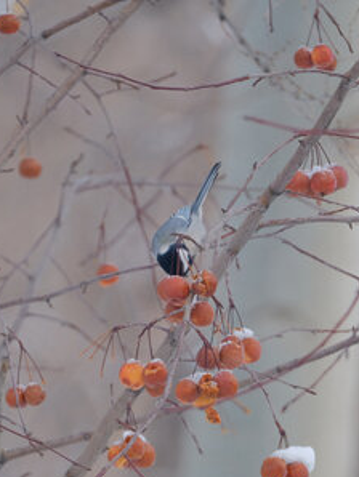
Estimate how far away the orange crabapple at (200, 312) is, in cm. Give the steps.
Edge pixels: (202, 300), (202, 327)
Physical span: about 2.1 cm
Span in pixels = 327 - 300 = 27 px
Focal length: about 10310 px
Depth = focal length * physical span / span in pixels = 10310 * 2.1 / 27 = 801.9 cm
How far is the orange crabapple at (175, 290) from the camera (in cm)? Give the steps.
Edge pixels: (156, 290), (190, 290)
Physical span: about 2.6 cm
Span in pixels = 190 - 156 = 34 px
Depth = focal length * physical span / span in pixels = 10310 * 2.6 / 34 = 788.4 cm
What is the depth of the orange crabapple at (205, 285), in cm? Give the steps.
Edge pixels: (205, 270), (205, 297)
Physical span: about 2.1 cm
Span in pixels = 297 - 270 = 27 px
Depth = focal length * physical span / span in pixels = 10310 * 2.1 / 27 = 801.9 cm
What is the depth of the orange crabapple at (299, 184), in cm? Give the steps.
Edge pixels: (297, 170), (297, 195)
Physical span: about 1.9 cm
Span in pixels = 195 - 170 = 25 px
Depth = focal length * physical span / span in pixels = 10310 * 1.9 / 25 = 783.6 cm
